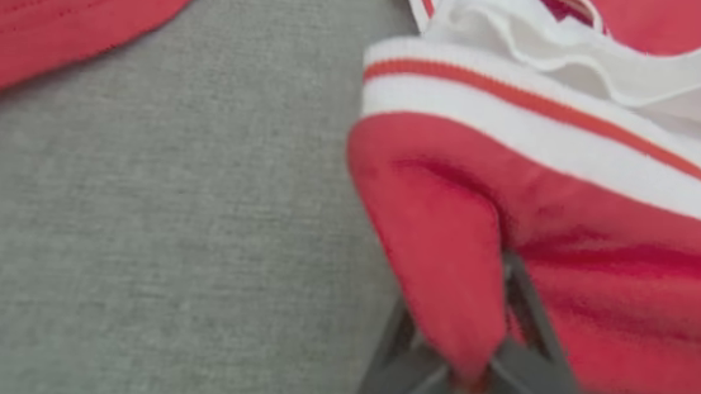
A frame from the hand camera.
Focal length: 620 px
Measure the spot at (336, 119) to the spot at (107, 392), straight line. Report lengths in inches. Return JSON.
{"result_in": 3.5}

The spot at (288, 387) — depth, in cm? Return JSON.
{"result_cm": 12.7}

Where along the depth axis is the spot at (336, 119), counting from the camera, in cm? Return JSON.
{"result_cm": 17.7}

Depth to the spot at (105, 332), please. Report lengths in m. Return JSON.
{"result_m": 0.135}

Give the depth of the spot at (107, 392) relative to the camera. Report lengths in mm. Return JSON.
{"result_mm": 127}

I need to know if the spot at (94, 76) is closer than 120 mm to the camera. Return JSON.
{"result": false}

